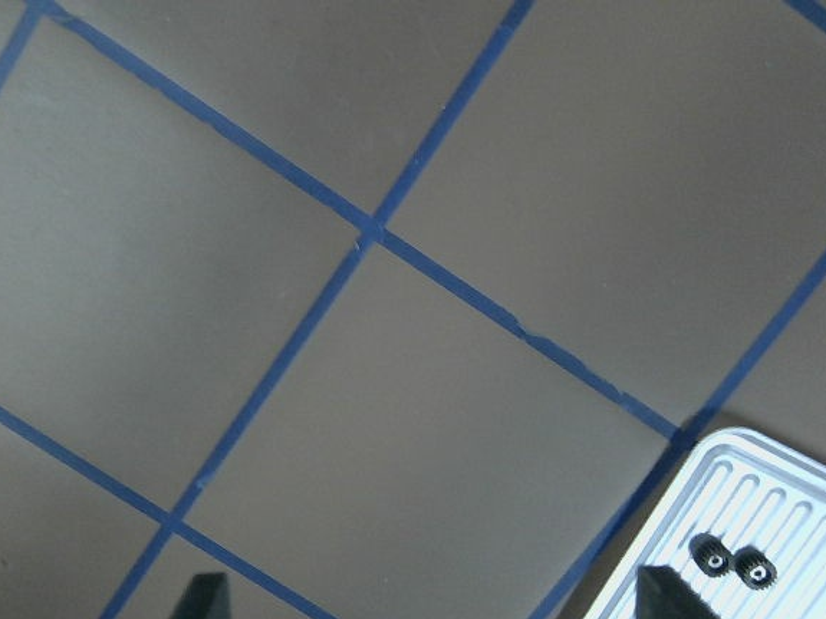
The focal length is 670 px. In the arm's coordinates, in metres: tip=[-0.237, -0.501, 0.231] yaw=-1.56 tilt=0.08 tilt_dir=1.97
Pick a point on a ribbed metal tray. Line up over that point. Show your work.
Ribbed metal tray: at (779, 496)
Where the gripper would land: (429, 385)
Error right in the image ~ 0.203 m
Error up in the image ~ -0.067 m
Image right, in the arm's axes = (cos(yaw), sin(yaw)) = (cos(-1.56), sin(-1.56)) = (0.011, -1.000)
Image up, in the arm's axes = (-sin(yaw), cos(yaw)) = (1.000, 0.011)
Move = error right * image right + error up * image up = 0.203 * (0.011, -1.000) + (-0.067) * (1.000, 0.011) = (-0.065, -0.204) m
Target = tip + move = (-0.237, -0.501) + (-0.065, -0.204) = (-0.302, -0.705) m
Distance to move = sqrt((-0.065)**2 + (-0.204)**2) = 0.214 m
Lined up before the move (within 0.02 m)? 0.214 >= 0.02, so no
